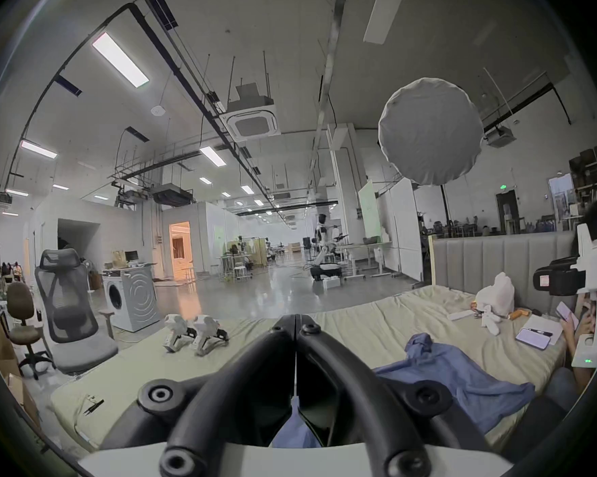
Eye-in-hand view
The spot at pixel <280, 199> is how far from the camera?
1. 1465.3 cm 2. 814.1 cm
2
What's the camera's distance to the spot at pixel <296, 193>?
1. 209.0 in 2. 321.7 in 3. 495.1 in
2
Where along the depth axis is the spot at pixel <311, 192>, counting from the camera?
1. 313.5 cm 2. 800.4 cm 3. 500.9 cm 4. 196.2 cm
2
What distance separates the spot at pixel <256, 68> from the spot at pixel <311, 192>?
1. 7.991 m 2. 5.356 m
2
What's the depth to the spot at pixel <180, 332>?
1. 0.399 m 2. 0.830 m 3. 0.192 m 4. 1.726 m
2
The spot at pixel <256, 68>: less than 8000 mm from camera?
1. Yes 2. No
1
